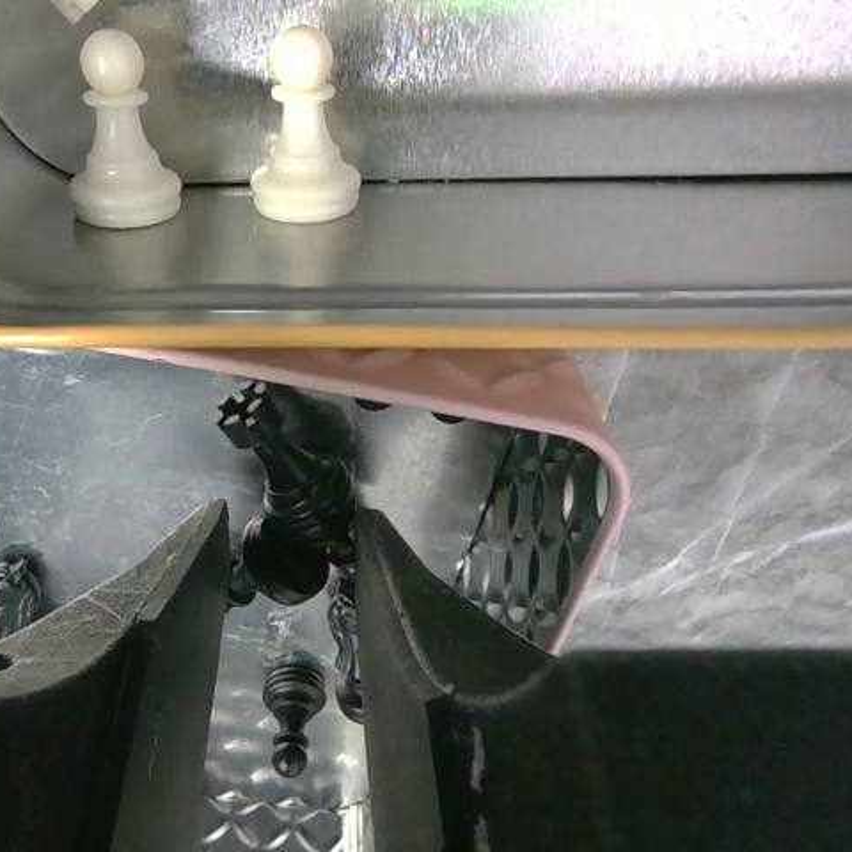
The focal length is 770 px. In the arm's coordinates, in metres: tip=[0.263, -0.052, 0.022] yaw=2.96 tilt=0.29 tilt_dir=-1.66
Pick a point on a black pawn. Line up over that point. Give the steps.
Black pawn: pixel (295, 682)
Where the gripper would land: (287, 519)
Error right in the image ≈ 0.001 m
Error up in the image ≈ -0.060 m
Image right, in the arm's axes = (cos(yaw), sin(yaw)) = (cos(2.96), sin(2.96)) = (-0.984, 0.181)
Image up, in the arm's axes = (-sin(yaw), cos(yaw)) = (-0.181, -0.984)
Move = error right × image right + error up × image up = 0.001 × (-0.984, 0.181) + (-0.060) × (-0.181, -0.984) = (0.010, 0.059) m
Goal = tip + move = (0.263, -0.052) + (0.010, 0.059) = (0.273, 0.007) m
Length of the move = √(0.010² + 0.059²) = 0.060 m
Lined up already (within 0.02 m)? 0.060 ≥ 0.02, so no
